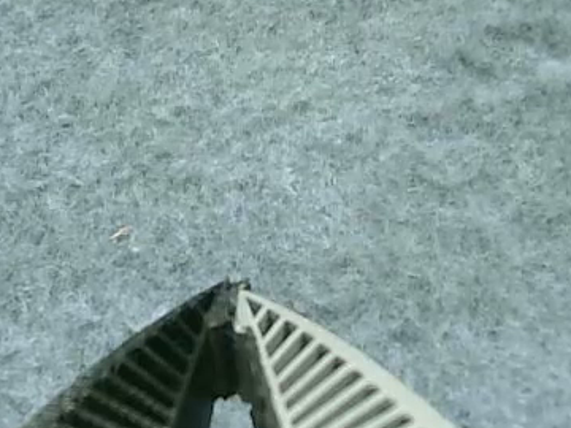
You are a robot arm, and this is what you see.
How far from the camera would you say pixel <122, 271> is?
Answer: Around 165 mm.
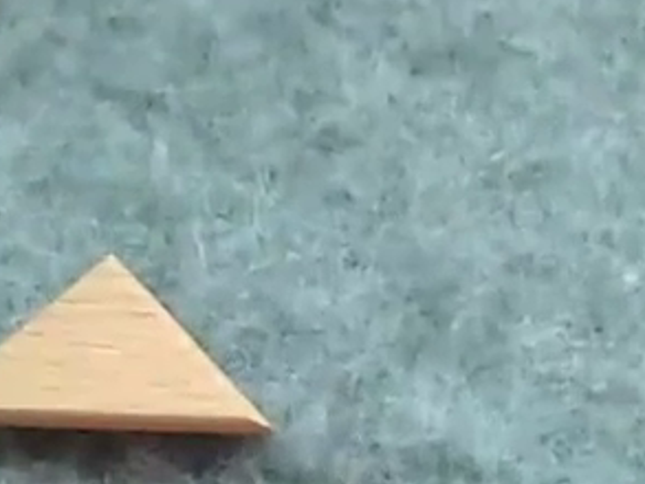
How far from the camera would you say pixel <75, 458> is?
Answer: Around 143 mm.
